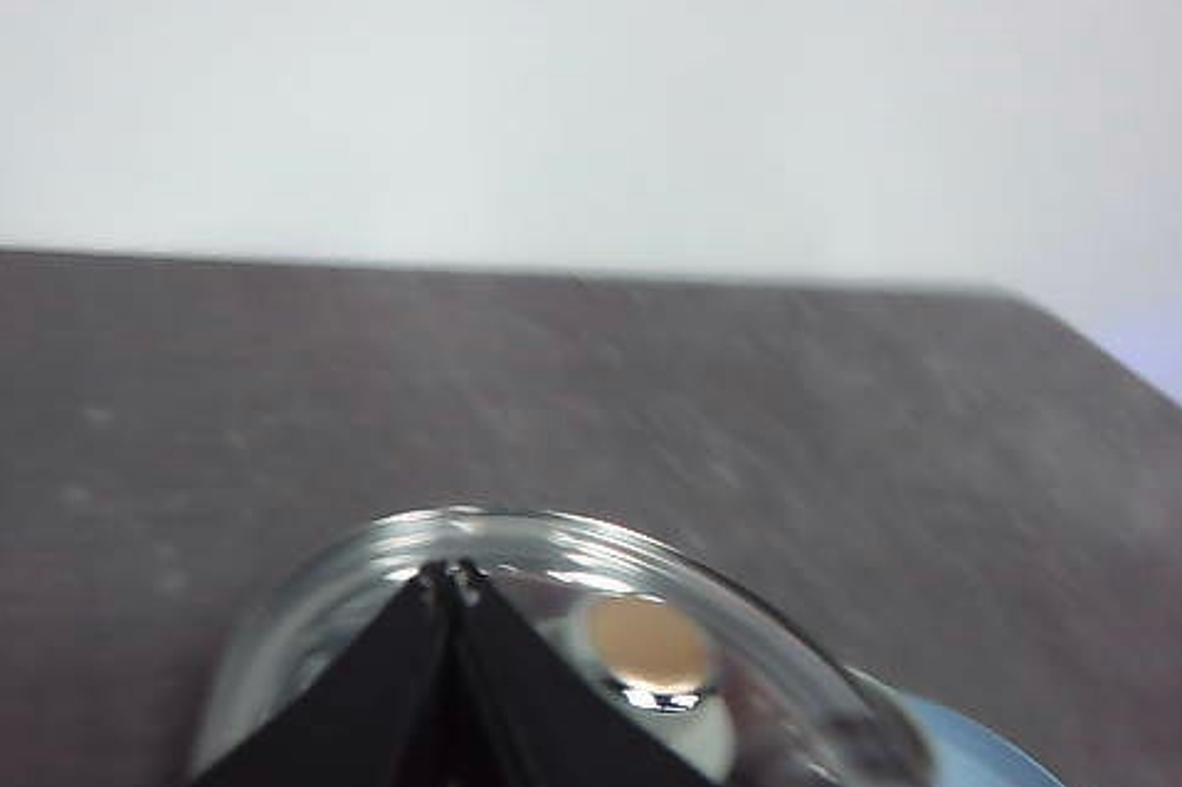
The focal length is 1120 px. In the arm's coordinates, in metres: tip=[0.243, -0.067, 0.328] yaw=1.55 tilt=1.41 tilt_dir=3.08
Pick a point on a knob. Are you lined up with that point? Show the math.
Knob: at (650, 642)
Spot straight below the gripper: below the image
Error right in the image ≈ 0.085 m
Error up in the image ≈ 0.133 m
Image right, in the arm's axes = (cos(yaw), sin(yaw)) = (cos(1.55), sin(1.55)) = (0.021, 1.000)
Image up, in the arm's axes = (-sin(yaw), cos(yaw)) = (-1.000, 0.021)
Move = error right * image right + error up * image up = 0.085 * (0.021, 1.000) + 0.133 * (-1.000, 0.021) = (-0.131, 0.088) m
Target = tip + move = (0.243, -0.067) + (-0.131, 0.088) = (0.112, 0.021) m
Distance to move = sqrt((-0.131)^2 + 0.088^2) = 0.158 m
Lined up (within 0.02 m)? 0.158 >= 0.02, so no
